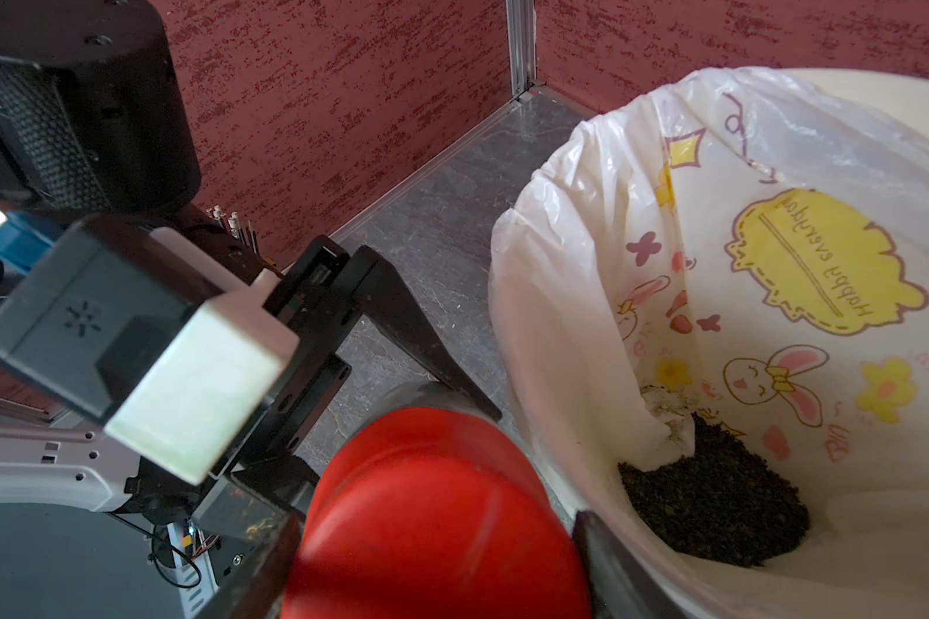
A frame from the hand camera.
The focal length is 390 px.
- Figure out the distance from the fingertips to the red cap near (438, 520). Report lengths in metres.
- 0.026 m.
